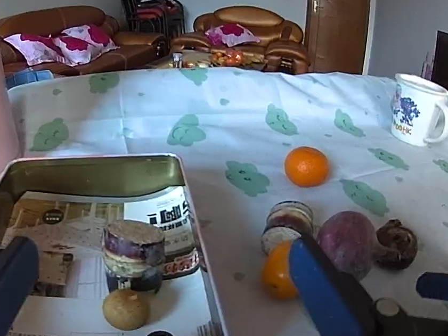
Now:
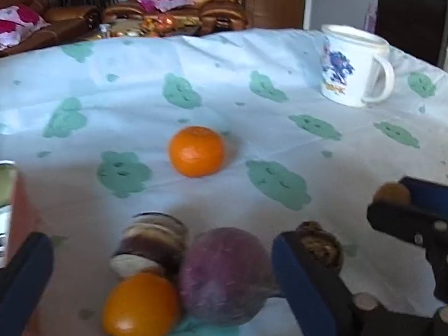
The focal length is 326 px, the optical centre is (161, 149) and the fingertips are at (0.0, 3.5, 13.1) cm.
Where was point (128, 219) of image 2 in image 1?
[268, 208]
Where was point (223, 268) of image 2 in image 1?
[354, 233]
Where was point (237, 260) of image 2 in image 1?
[361, 228]
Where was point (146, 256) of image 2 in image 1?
[294, 229]
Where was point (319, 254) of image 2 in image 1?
[404, 238]
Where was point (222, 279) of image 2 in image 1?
[353, 240]
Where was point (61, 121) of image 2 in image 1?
[182, 133]
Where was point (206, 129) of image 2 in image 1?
[314, 149]
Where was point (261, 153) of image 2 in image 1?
[350, 174]
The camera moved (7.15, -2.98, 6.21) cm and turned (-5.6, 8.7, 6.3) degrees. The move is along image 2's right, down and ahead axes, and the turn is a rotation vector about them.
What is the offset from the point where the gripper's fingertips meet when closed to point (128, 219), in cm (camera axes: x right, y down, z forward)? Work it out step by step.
Match in image 1: (268, 208)
Lens distortion: too large to triangulate
Depth ≈ 22.8 cm
Right of the camera = (x - centre x) · depth / focal length = (128 - 161) · 22.8 / 326 = -2.3 cm
Down from the camera = (y - centre y) · depth / focal length = (219 - 149) · 22.8 / 326 = 4.9 cm
Offset = (right, down, depth) - fingertips = (-2.3, 4.9, 22.8) - (0.0, 3.5, 13.1) = (-2.3, 1.4, 9.7) cm
Between the fingers? no
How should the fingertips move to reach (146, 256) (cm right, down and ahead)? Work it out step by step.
Match in image 1: (294, 229)
Lens distortion: too large to triangulate
Depth ≈ 16.2 cm
Right of the camera ≈ -0.8 cm
Down from the camera ≈ 5.5 cm
Offset = (right, down, depth) - fingertips = (-0.8, 5.5, 16.2) - (0.0, 3.5, 13.1) = (-0.8, 2.0, 3.1) cm
Between the fingers? no
